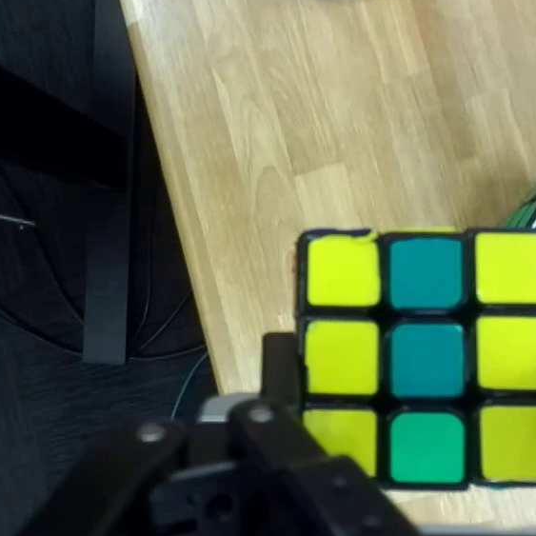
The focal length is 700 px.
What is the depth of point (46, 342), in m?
1.13
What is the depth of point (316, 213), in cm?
35.4
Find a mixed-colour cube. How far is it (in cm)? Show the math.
Pixel: (422, 302)
Endpoints: (422, 230), (429, 487)
Apparent size = √((429 − 422)² + (487 − 230)²) = 257 px
Real size ≈ 5.6 cm
Depth = focal length × real size / apparent size = 700 × 5.6 / 257 = 15.3 cm
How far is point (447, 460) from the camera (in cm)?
15.0
